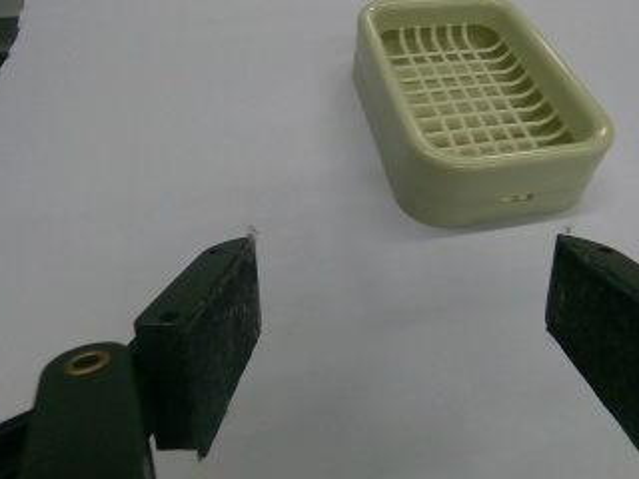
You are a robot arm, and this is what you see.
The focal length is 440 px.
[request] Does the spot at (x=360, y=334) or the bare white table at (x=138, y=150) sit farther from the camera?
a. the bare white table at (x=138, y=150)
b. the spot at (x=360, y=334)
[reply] a
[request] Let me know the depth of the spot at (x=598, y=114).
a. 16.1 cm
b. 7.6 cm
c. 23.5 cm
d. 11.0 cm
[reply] a
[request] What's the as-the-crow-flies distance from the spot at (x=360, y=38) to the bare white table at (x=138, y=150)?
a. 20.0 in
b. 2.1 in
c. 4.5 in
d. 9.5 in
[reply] c
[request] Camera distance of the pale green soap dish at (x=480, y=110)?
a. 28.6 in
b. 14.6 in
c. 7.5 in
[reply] c
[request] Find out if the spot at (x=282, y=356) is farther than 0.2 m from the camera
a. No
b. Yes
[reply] a
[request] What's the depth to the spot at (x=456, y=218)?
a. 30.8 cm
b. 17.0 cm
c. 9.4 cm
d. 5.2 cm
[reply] b
